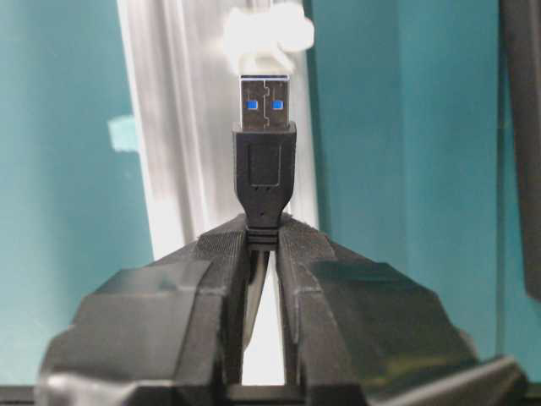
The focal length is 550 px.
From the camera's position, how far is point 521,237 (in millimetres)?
244

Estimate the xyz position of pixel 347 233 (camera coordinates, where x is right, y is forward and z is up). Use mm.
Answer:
(33, 230, -9)

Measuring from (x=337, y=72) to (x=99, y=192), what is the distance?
0.337 feet

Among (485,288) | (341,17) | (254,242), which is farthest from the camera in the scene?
(485,288)

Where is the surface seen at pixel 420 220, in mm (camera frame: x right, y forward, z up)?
(65, 234, -4)

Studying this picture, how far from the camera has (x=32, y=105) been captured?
197 millimetres

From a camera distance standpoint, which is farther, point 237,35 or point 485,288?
point 485,288

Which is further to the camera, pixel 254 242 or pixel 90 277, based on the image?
pixel 90 277

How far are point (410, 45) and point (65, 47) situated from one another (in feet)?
0.426

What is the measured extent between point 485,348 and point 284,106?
0.178 metres

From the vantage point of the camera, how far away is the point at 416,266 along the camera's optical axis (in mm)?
239

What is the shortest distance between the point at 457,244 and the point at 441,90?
67mm

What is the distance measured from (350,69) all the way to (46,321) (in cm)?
15.6

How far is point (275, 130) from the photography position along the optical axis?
0.138 meters

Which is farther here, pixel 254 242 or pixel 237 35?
pixel 237 35

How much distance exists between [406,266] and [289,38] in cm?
11.2

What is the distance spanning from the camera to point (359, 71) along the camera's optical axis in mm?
215

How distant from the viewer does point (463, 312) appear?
9.80 inches

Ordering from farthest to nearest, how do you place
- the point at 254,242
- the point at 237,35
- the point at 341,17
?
the point at 341,17 > the point at 237,35 > the point at 254,242

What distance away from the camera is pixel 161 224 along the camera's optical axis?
19.0 centimetres

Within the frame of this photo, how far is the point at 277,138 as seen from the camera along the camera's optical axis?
0.137 metres

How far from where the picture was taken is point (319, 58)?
0.212 metres

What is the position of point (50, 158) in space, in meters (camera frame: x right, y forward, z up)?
(-0.080, 0.203, 0.019)
